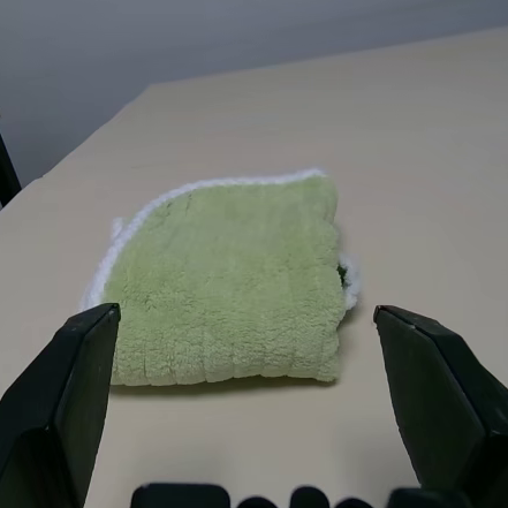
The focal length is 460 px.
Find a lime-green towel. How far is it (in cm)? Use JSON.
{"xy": [229, 283], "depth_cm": 20.5}
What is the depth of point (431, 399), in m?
0.09
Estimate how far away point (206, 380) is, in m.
0.21
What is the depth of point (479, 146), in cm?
38.9
